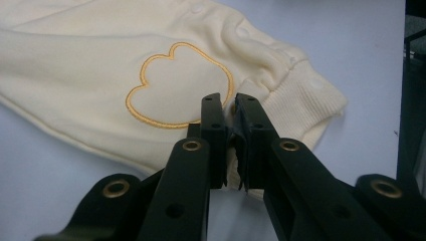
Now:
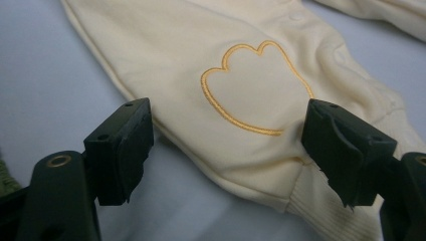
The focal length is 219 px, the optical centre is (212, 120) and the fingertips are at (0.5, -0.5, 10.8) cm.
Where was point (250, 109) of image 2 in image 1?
[178, 109]
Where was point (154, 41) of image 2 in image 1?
[71, 82]
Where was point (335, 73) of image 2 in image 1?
[240, 49]
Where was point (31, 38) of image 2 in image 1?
out of view
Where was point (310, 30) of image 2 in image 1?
[212, 17]
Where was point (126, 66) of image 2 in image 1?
[53, 114]
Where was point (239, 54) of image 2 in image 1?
[153, 66]
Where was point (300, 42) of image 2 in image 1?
[206, 31]
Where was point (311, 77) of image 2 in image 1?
[225, 58]
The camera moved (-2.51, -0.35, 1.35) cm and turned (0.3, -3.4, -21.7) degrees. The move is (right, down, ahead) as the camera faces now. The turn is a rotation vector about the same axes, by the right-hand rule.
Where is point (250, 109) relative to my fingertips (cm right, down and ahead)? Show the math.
In image 1: (178, 109)
Lens distortion: small
Without the rotation = (178, 109) rotated by (-0.3, 3.4, 21.7) degrees = (197, 101)
Disparity in x = 197 − 250 = -53 px
Pixels from centre = 197 − 212 = -15 px
Depth = (focal length × move right − pixels from centre × move ahead) / disparity = (219 × (-2.51) − (-15) × 1.35) / (-53) = (-549.69 − (-20.25)) / (-53) = -529.44 / (-53) = 10.0 cm
Right of the camera = (x − centre x) × depth / focal length = (250 − 212) × 10.0 / 219 = 1.7 cm
Down from the camera = (y − centre y) × depth / focal length = (109 − 120) × 10.0 / 219 = -0.5 cm
From the fingertips = (right, down, depth) − fingertips = (1.7, -0.5, 10.0) − (0.5, -0.5, 10.8) = (1.2, 0.0, -0.8) cm
If I closed now, would that point be between the fingertips? yes
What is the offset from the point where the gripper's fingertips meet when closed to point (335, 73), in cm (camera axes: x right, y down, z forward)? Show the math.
In image 1: (240, 49)
Lens distortion: small
Without the rotation = (240, 49) rotated by (-0.3, 3.4, 21.7) degrees = (277, 67)
Disparity in x = 277 − 335 = -58 px
Pixels from centre = 277 − 212 = 65 px
Depth = (focal length × move right − pixels from centre × move ahead) / disparity = (219 × (-2.51) − 65 × 1.35) / (-58) = (-549.69 − 87.75) / (-58) = -637.44 / (-58) = 11.0 cm
Right of the camera = (x − centre x) × depth / focal length = (335 − 212) × 11.0 / 219 = 6.2 cm
Down from the camera = (y − centre y) × depth / focal length = (73 − 120) × 11.0 / 219 = -2.4 cm
From the fingertips = (right, down, depth) − fingertips = (6.2, -2.4, 11.0) − (0.5, -0.5, 10.8) = (5.7, -1.9, 0.2) cm
If I closed now, would that point be between the fingertips? no
